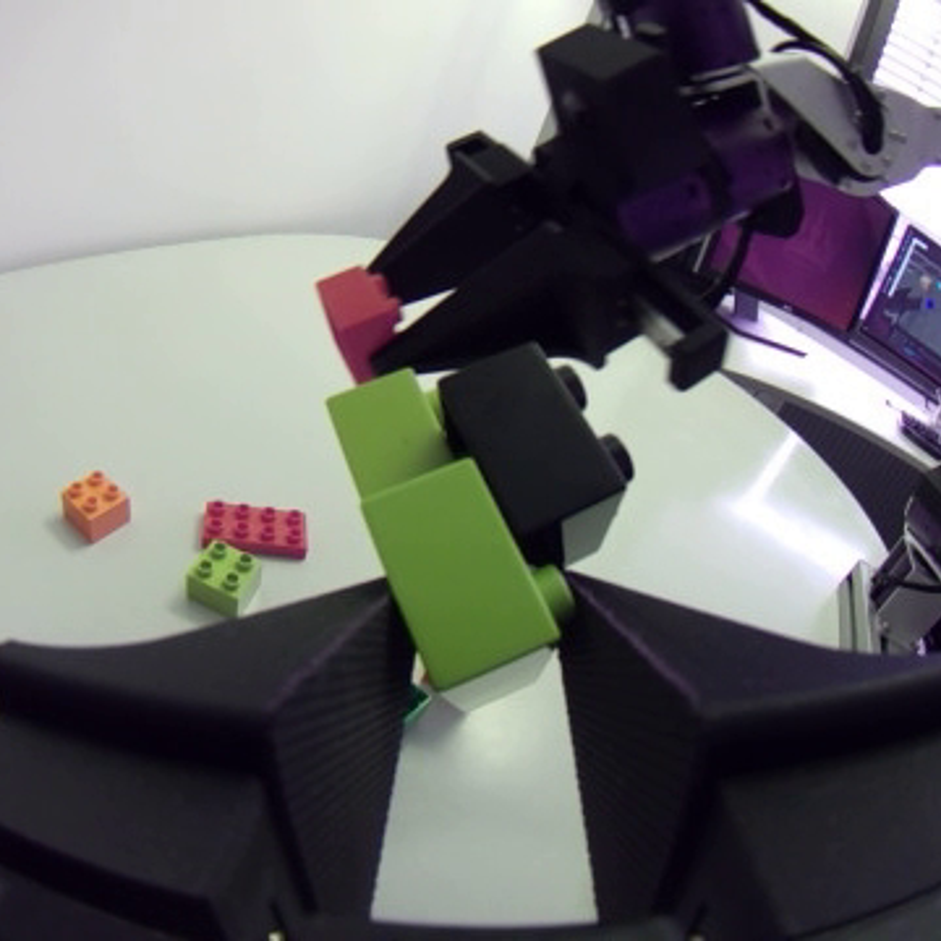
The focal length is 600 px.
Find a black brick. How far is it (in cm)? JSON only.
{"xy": [531, 448], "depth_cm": 9.9}
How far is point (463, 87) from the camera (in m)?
1.013
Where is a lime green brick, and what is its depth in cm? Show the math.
Position in the image: (443, 544)
Edges: (427, 474), (510, 660)
Apparent size = sqrt((510 - 427)^2 + (660 - 474)^2) = 204 px
Actual size: about 3.2 cm
Distance = focal length * actual size / apparent size = 600 * 3.2 / 204 = 9.4 cm
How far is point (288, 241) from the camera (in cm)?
80.4
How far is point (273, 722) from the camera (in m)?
0.042
